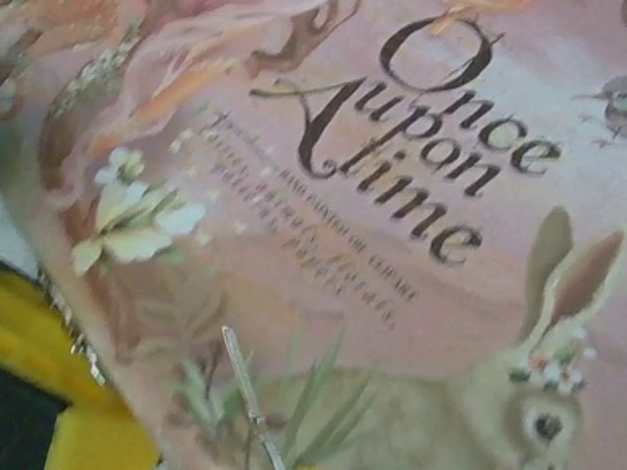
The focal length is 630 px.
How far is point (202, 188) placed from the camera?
15.8 cm

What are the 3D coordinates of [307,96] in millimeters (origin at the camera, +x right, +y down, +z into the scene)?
(-2, -37, 171)

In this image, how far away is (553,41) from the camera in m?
0.160

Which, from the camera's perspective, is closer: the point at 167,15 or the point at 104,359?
the point at 104,359

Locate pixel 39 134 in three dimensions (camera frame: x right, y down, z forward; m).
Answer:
(-0.078, -0.028, 0.176)

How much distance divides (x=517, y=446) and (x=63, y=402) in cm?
9.7

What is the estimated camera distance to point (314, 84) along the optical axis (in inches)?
6.81

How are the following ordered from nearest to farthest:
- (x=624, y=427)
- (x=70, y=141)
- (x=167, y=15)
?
1. (x=624, y=427)
2. (x=70, y=141)
3. (x=167, y=15)

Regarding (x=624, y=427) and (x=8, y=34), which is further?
(x=8, y=34)

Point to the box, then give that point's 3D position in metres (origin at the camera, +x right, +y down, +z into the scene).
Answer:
[535, 205], at (0.047, -0.006, 0.136)

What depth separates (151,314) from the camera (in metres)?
0.141

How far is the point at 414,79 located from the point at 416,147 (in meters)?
0.022

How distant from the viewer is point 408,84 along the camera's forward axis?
0.536ft

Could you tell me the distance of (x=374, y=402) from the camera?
0.131 metres

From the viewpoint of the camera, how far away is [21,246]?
1.034ft

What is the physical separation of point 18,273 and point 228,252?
0.083m

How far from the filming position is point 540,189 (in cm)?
13.8

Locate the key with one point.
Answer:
(251, 396)

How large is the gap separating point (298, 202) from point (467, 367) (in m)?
0.055
